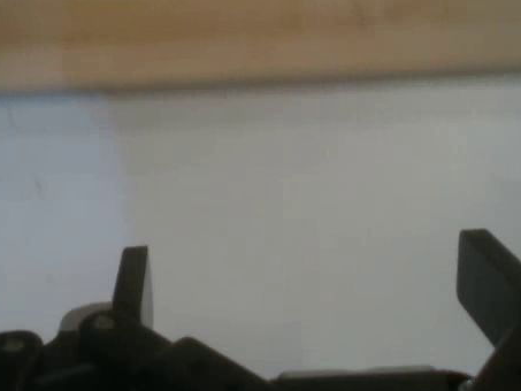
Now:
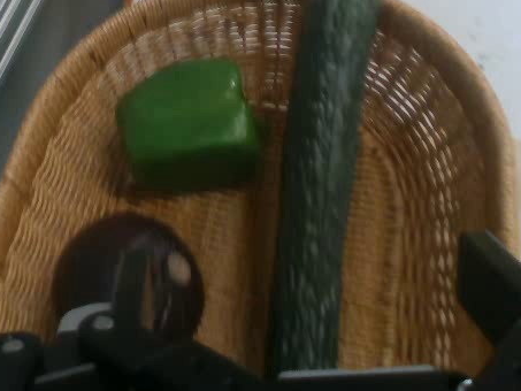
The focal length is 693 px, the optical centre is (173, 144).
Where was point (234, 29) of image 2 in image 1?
out of view
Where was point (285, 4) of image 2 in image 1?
out of view
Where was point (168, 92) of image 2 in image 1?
out of view
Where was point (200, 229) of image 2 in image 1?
out of view
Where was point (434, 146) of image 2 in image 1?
out of view
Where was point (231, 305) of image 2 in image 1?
out of view
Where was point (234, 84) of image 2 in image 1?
out of view
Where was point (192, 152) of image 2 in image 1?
out of view
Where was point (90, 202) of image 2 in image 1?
out of view
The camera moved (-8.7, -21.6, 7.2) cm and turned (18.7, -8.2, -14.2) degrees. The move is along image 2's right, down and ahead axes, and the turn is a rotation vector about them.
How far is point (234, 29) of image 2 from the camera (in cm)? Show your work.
Match in image 1: out of view, so can't triangulate
Depth ≈ 45.9 cm
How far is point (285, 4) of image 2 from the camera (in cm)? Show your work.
Match in image 1: out of view, so can't triangulate
Depth ≈ 44.5 cm
